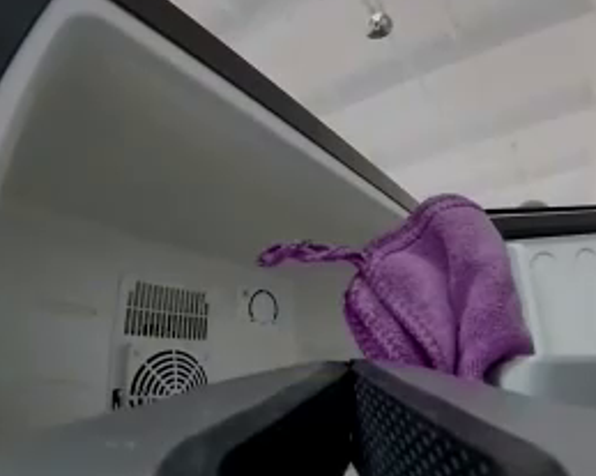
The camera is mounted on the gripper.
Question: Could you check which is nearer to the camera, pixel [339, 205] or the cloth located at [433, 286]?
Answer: the cloth located at [433, 286]

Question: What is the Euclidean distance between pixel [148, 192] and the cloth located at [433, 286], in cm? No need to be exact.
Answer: 20 cm

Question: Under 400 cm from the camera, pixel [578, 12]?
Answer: yes

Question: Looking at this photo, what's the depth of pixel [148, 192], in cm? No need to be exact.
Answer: 24 cm

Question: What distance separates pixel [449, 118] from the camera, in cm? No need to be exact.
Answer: 310 cm

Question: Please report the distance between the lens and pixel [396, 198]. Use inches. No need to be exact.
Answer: 11 in

